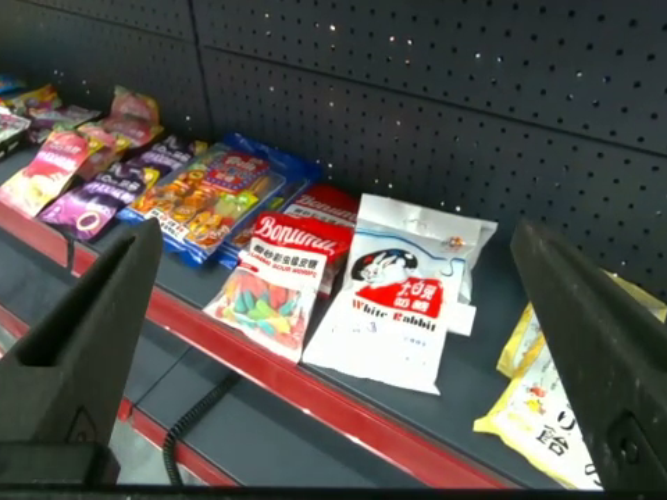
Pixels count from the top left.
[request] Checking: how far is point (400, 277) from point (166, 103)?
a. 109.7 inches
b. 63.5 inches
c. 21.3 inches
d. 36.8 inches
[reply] c
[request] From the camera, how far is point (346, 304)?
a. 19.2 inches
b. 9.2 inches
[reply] a
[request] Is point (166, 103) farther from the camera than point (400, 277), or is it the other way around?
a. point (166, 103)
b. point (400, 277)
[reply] a
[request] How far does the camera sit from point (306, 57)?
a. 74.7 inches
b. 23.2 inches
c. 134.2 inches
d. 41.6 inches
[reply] b
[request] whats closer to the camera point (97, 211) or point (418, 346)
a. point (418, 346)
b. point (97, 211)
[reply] a
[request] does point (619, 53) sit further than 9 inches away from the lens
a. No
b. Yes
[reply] b
